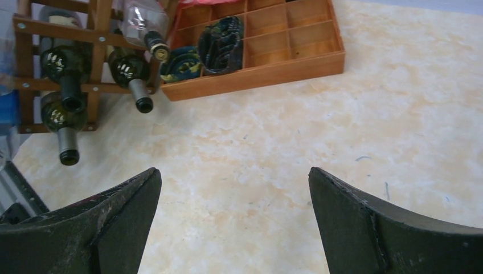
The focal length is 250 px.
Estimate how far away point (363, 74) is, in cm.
42.8
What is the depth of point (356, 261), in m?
0.090
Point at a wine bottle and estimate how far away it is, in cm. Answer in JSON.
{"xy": [130, 68], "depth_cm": 45.5}
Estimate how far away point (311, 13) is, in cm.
51.7
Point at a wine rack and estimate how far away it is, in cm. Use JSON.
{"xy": [96, 35], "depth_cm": 41.7}
